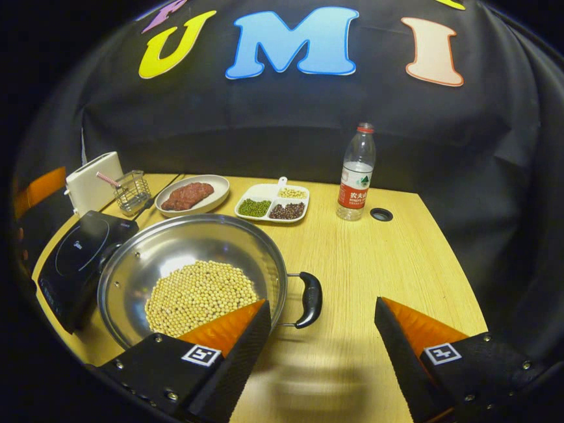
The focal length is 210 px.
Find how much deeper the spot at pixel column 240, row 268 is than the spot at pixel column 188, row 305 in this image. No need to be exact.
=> It's 56 mm farther away.
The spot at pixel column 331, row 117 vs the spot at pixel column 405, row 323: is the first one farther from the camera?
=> yes
